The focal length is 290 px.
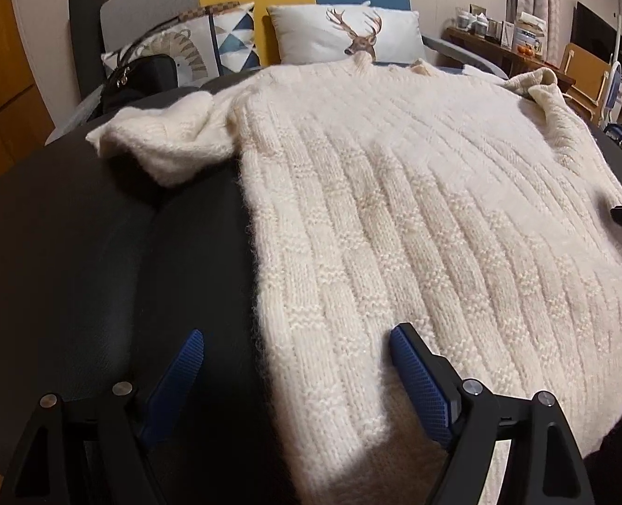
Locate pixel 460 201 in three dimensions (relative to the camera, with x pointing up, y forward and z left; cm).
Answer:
(3.1, 15.8, -9.2)

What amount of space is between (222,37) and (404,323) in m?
0.870

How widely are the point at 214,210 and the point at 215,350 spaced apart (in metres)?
0.092

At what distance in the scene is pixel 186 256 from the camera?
15.9 centimetres

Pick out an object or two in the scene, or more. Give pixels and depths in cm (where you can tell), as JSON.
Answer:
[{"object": "black handbag", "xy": [144, 78], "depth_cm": 56.4}, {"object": "cream cable-knit sweater", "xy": [415, 203]}]

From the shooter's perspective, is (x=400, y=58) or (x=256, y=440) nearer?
(x=256, y=440)

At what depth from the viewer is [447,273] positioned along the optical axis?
13.2cm

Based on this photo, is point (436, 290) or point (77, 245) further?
point (77, 245)

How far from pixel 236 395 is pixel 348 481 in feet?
0.196

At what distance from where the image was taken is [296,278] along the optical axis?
136 mm

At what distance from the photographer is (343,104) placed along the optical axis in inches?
10.23

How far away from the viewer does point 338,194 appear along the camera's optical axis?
172 mm

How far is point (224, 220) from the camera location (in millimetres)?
170

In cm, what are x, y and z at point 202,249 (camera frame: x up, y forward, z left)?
(0.2, 16.0, 6.3)

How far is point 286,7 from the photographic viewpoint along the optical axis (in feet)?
2.108

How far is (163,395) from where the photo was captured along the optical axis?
73 millimetres

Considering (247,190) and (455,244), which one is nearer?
(455,244)

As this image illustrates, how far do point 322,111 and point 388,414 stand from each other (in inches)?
9.69
